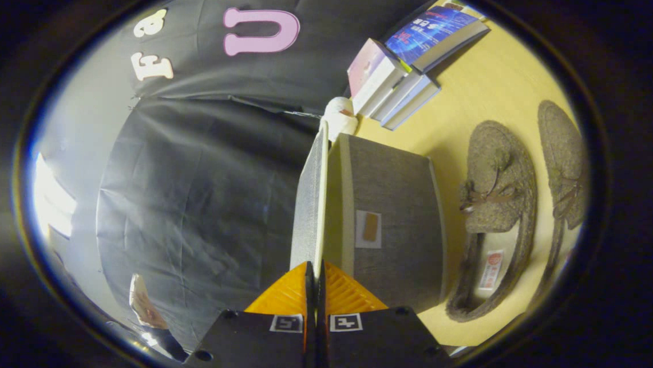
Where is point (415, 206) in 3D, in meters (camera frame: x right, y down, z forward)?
(0.117, 0.033, 0.225)

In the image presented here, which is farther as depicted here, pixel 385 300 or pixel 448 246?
pixel 448 246

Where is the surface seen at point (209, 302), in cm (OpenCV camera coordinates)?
(-52.0, 60.7, 54.8)

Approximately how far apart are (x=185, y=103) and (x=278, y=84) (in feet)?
2.092

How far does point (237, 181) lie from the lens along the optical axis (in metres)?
0.788

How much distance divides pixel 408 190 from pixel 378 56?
33.4 centimetres

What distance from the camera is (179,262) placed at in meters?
0.572

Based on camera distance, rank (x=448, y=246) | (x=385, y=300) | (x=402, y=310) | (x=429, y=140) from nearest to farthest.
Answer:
(x=402, y=310) < (x=385, y=300) < (x=448, y=246) < (x=429, y=140)

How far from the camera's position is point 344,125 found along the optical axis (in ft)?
1.886

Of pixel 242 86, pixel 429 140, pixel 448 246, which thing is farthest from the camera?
pixel 242 86

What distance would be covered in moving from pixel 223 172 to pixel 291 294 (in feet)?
2.758

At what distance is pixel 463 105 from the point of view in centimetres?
21.7

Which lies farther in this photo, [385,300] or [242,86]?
[242,86]

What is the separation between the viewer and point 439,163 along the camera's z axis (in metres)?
0.282

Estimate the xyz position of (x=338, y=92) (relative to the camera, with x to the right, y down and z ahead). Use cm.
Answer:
(6.2, -50.6, 80.2)

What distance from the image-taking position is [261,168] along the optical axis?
0.841 m

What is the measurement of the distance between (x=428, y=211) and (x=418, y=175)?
0.204 ft

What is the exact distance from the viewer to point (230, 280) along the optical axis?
629 mm

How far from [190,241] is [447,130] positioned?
962 mm

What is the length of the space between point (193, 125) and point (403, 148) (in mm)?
1030

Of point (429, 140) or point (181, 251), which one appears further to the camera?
point (181, 251)

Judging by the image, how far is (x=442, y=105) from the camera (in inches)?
10.35

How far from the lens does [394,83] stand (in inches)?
11.15
